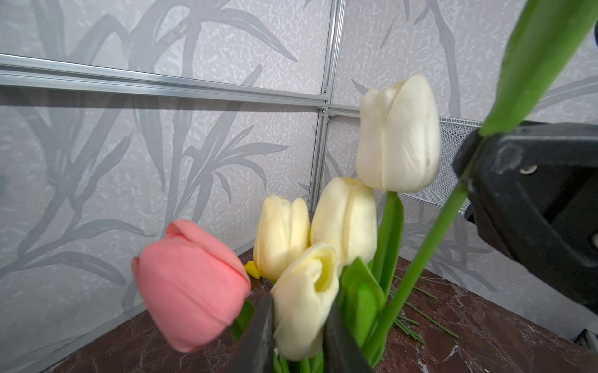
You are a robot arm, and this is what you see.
Q1. how far left-right is the pink tulip at x=198, y=296 relative to the hand
A1. left 33 mm

Q2. How far should the fingers shift up or down, in the wrist frame, to be in line with the pink tulip at x=198, y=296?
A2. up 26 mm

Q3. How far ahead of your fingertips is the cream tulip at x=399, y=132, counting only the way the gripper faces?
A3. ~23 mm

Q4. What lateral correction lines the TCP up with the cream tulip at x=399, y=132?
A4. right 42 mm

Q5. Identify whether the end effector should move up or down in the wrist image to point at the cream tulip at x=399, y=132.
A5. up

